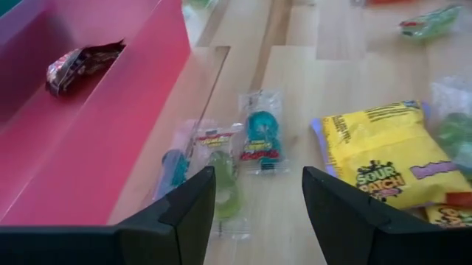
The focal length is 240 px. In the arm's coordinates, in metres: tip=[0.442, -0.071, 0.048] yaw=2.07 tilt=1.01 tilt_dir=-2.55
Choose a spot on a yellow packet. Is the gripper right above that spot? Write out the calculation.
Yellow packet: at (448, 216)
Going straight down, the gripper lands at: (266, 213)
Error right in the picture ≈ 0.093 m
Error up in the picture ≈ -0.011 m
Picture right, in the arm's axes = (cos(yaw), sin(yaw)) = (cos(2.07), sin(2.07)) = (-0.479, 0.878)
Picture up, in the arm's axes = (-sin(yaw), cos(yaw)) = (-0.878, -0.479)
Move = error right × picture right + error up × picture up = 0.093 × (-0.479, 0.878) + (-0.011) × (-0.878, -0.479) = (-0.035, 0.087) m
Target = tip + move = (0.442, -0.071) + (-0.035, 0.087) = (0.407, 0.016) m
Length of the move = √((-0.035)² + 0.087²) = 0.094 m
Lined up (within 0.02 m)? 0.094 ≥ 0.02, so no
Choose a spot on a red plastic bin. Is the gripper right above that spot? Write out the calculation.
Red plastic bin: at (72, 138)
Going straight down, the gripper lands at: (266, 213)
Error right in the picture ≈ -0.102 m
Error up in the picture ≈ 0.027 m
Picture right, in the arm's axes = (cos(yaw), sin(yaw)) = (cos(2.07), sin(2.07)) = (-0.479, 0.878)
Picture up, in the arm's axes = (-sin(yaw), cos(yaw)) = (-0.878, -0.479)
Move = error right × picture right + error up × picture up = -0.102 × (-0.479, 0.878) + 0.027 × (-0.878, -0.479) = (0.025, -0.102) m
Target = tip + move = (0.442, -0.071) + (0.025, -0.102) = (0.467, -0.173) m
Length of the move = √(0.025² + (-0.102)²) = 0.105 m
Lined up (within 0.02 m)? 0.105 ≥ 0.02, so no
